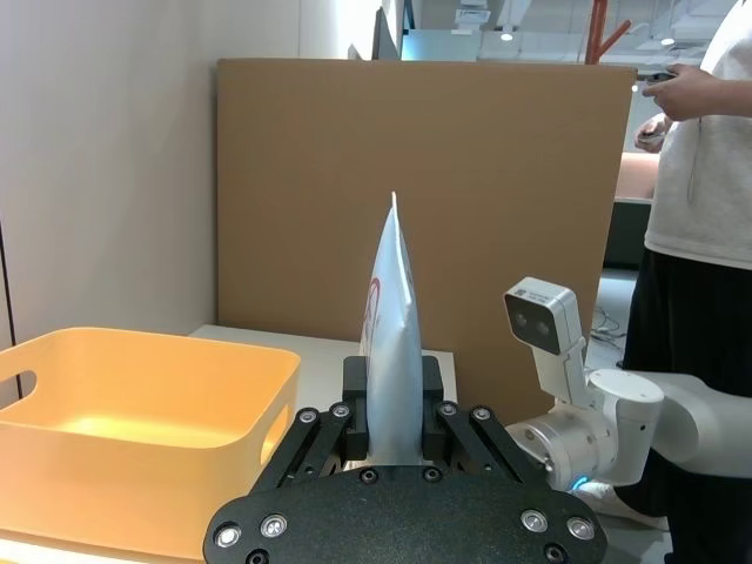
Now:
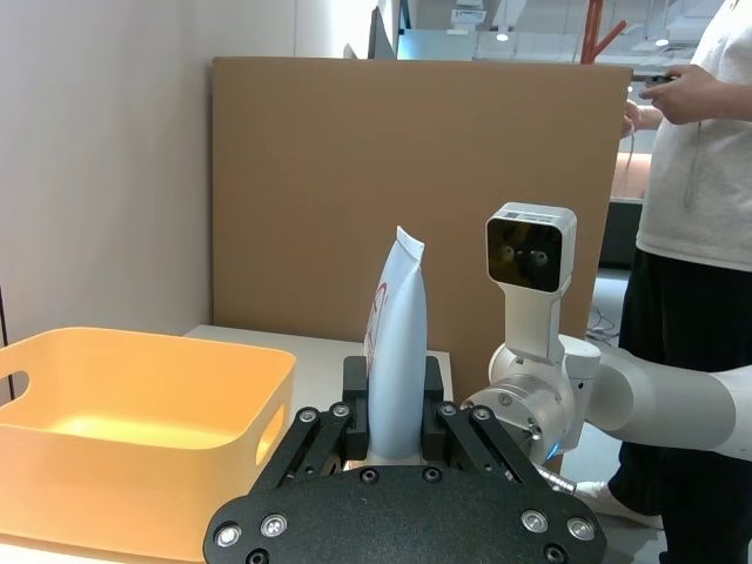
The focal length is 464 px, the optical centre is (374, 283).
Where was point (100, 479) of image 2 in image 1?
[107, 478]
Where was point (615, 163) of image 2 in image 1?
[619, 163]
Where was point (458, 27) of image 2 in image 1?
[462, 27]
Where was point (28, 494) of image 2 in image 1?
[37, 491]
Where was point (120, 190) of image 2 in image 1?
[126, 192]
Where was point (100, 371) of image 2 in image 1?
[106, 371]
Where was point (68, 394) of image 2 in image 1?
[75, 393]
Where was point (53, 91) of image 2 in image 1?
[60, 93]
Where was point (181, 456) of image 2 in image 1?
[187, 455]
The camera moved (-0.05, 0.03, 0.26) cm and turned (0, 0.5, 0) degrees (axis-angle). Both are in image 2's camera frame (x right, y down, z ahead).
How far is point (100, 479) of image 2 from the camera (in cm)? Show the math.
In image 1: (107, 478)
Lens distortion: small
Corrected for the turn = (107, 478) rotated by (0, -0.5, 0) degrees = (102, 479)
Shift in x = 102 - 100 = 2 px, too small to triangulate
Estimated depth: about 35.0 cm
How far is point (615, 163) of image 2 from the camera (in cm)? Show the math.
In image 1: (619, 163)
Lens distortion: small
Corrected for the turn = (619, 163) rotated by (0, -0.5, 0) degrees = (614, 164)
Shift in x = 614 - 615 = -1 px, too small to triangulate
Estimated depth: about 73.1 cm
